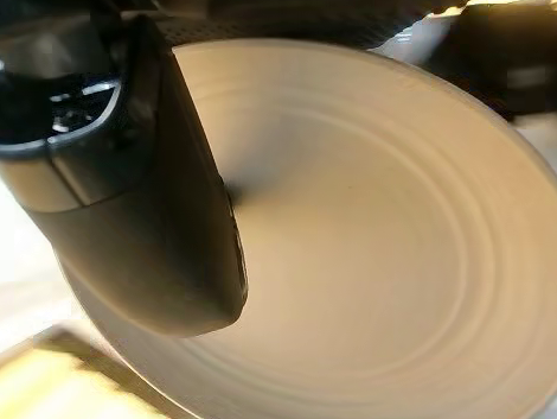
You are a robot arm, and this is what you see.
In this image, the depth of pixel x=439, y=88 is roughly 8.8 centimetres.
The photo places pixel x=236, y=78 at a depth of 10.6 centimetres.
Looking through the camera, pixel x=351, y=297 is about 15.2 centimetres away.
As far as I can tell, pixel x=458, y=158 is 10.4 centimetres from the camera.
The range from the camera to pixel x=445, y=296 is 13.8 centimetres.
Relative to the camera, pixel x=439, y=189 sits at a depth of 11.6 centimetres.
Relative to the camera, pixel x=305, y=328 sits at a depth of 16.6 centimetres.
